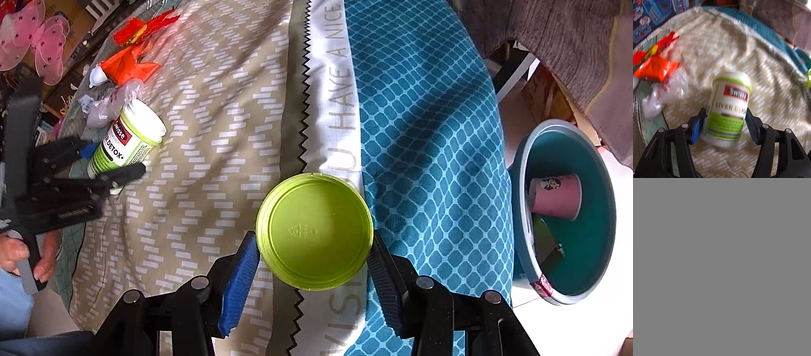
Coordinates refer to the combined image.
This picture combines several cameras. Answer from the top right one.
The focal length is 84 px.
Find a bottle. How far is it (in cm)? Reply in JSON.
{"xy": [729, 109], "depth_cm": 8.4}
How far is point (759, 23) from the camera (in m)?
0.261
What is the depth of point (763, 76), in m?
0.156
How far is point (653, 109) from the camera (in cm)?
10.0
